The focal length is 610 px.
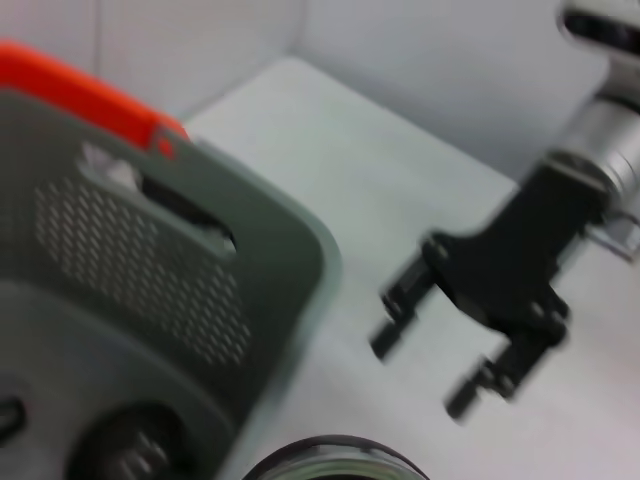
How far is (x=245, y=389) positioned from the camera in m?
0.430

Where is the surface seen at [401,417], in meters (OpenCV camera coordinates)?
(0.070, 0.138, 0.487)

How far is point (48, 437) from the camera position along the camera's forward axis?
1.297ft

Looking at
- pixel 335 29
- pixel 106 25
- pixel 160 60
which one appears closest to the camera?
pixel 106 25

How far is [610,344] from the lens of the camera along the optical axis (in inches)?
24.76

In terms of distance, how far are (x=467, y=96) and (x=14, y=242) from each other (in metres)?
0.571

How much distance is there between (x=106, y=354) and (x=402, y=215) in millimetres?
346

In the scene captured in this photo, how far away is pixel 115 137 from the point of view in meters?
0.361

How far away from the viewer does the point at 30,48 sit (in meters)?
0.444

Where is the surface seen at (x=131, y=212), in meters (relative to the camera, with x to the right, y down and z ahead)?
(-0.117, -0.020, 0.393)

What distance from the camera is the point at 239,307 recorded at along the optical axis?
393 millimetres

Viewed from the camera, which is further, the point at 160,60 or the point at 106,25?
the point at 160,60

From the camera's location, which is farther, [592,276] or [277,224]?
[592,276]

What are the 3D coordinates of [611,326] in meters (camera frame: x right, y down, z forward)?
(0.314, 0.087, 0.647)

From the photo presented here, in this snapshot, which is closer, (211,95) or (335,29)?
(211,95)

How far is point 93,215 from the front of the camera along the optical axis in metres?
0.407

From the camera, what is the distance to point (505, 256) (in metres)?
0.358

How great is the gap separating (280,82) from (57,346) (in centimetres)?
44.5

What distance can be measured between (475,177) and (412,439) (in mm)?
385

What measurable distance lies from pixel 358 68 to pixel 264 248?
0.546 metres

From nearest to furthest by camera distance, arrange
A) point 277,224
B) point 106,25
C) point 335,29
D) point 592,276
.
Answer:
point 277,224 < point 106,25 < point 592,276 < point 335,29

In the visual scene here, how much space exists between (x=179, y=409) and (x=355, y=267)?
222 millimetres

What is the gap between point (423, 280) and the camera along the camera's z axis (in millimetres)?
379
